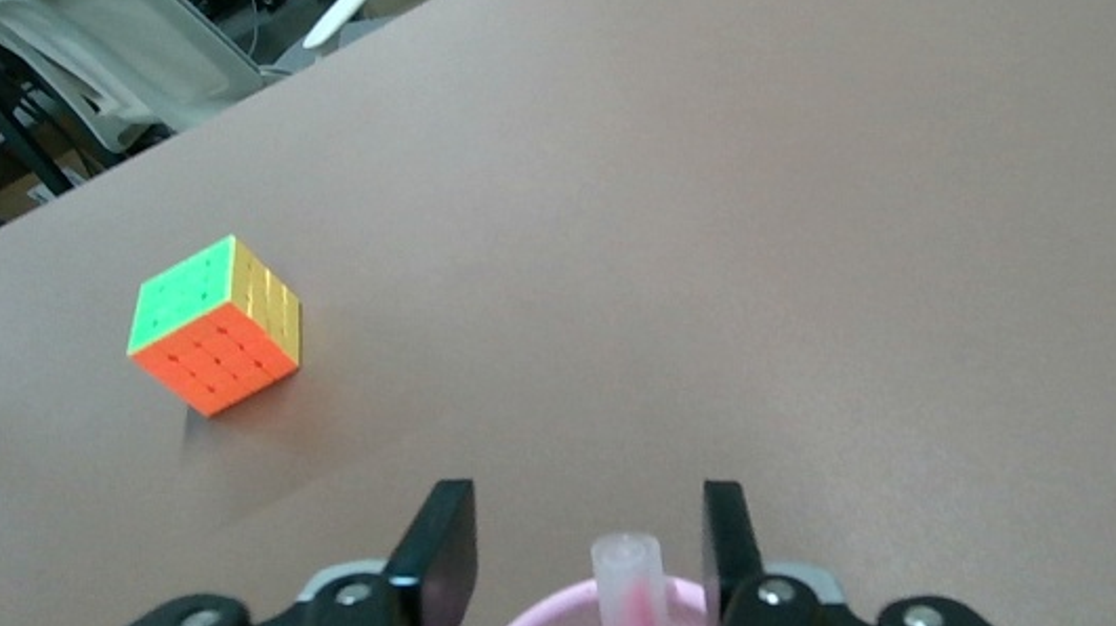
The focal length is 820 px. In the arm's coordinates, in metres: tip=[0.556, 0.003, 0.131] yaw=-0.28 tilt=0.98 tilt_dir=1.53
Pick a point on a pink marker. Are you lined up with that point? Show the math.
Pink marker: pixel (629, 576)
Going straight down, the gripper lands at: (610, 586)
Error right in the image ~ 0.005 m
Error up in the image ~ 0.001 m
Image right, in the arm's axes = (cos(yaw), sin(yaw)) = (cos(-0.28), sin(-0.28)) = (0.961, -0.276)
Image up, in the arm's axes = (-sin(yaw), cos(yaw)) = (0.276, 0.961)
Move = error right * image right + error up * image up = 0.005 * (0.961, -0.276) + 0.001 * (0.276, 0.961) = (0.005, 0.000) m
Target = tip + move = (0.556, 0.003) + (0.005, 0.000) = (0.561, 0.003) m
Length of the move = sqrt(0.005**2 + 0.000**2) = 0.005 m
Lined up (within 0.02 m)? 0.005 < 0.02, so yes
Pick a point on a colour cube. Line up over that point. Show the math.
Colour cube: pixel (215, 320)
Going straight down, the gripper lands at: (610, 586)
Error right in the image ~ -0.237 m
Error up in the image ~ 0.206 m
Image right, in the arm's axes = (cos(yaw), sin(yaw)) = (cos(-0.28), sin(-0.28)) = (0.961, -0.276)
Image up, in the arm's axes = (-sin(yaw), cos(yaw)) = (0.276, 0.961)
Move = error right * image right + error up * image up = -0.237 * (0.961, -0.276) + 0.206 * (0.276, 0.961) = (-0.171, 0.263) m
Target = tip + move = (0.556, 0.003) + (-0.171, 0.263) = (0.385, 0.266) m
Length of the move = sqrt((-0.171)**2 + 0.263**2) = 0.314 m
Already lined up (within 0.02 m)? 0.314 >= 0.02, so no
